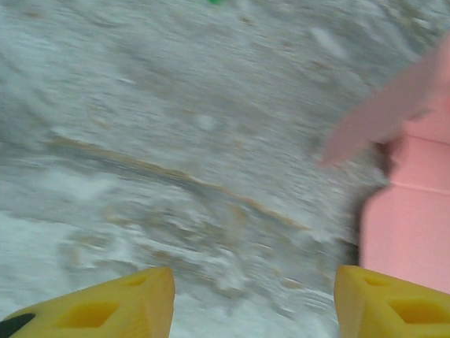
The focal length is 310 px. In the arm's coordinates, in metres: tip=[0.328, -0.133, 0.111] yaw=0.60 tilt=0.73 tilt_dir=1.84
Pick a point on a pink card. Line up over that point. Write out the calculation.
Pink card: pixel (434, 215)
Where the gripper would land: (209, 264)
Error right in the picture: about 0.165 m
Error up in the picture: about 0.031 m
Picture right, in the arm's axes = (cos(yaw), sin(yaw)) = (cos(0.60), sin(0.60)) = (0.825, 0.565)
Picture up, in the arm's axes = (-sin(yaw), cos(yaw)) = (-0.565, 0.825)
Move = error right * picture right + error up * picture up = 0.165 * (0.825, 0.565) + 0.031 * (-0.565, 0.825) = (0.119, 0.119) m
Goal = tip + move = (0.328, -0.133) + (0.119, 0.119) = (0.447, -0.014) m
Distance to move = sqrt(0.119^2 + 0.119^2) = 0.168 m
Lined up before the move (within 0.02 m)? 0.168 >= 0.02, so no
